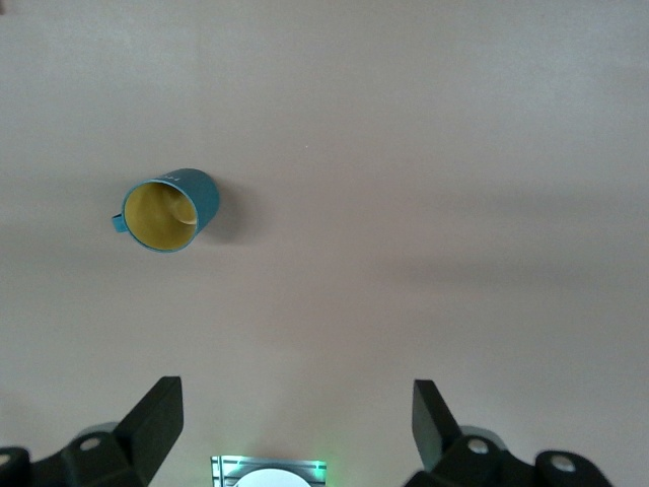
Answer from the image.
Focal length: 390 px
**Question:** More than 14 in between the camera and the spot at (197, 64)?
**Answer:** yes

**Question:** Find the depth of the spot at (423, 192).
**Answer:** approx. 19.7 in

**Question:** camera to the spot at (270, 398) longer than camera to the spot at (455, 172)?
**Answer:** yes

